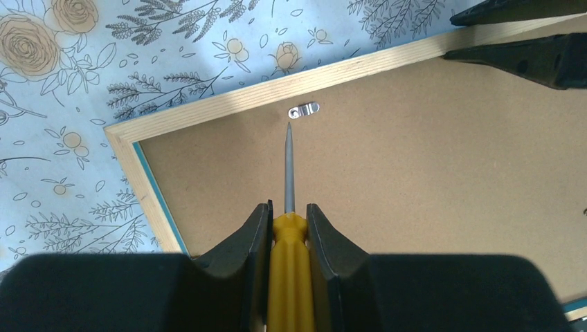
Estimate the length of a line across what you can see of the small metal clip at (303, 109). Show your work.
True size ≈ 2.3 cm
Edges: (289, 114), (318, 106)
Size in the image = √((318 - 289)² + (114 - 106)²) = 30 px
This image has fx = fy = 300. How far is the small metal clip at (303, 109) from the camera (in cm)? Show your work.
Depth = focal length × true size / size in the image = 300 × 2.3 / 30 = 23.0 cm
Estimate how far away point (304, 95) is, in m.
0.224
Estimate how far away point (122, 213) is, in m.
0.242
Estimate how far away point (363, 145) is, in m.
0.241
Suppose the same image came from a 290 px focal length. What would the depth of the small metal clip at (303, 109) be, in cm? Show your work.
Depth = focal length × true size / size in the image = 290 × 2.3 / 30 = 22.2 cm
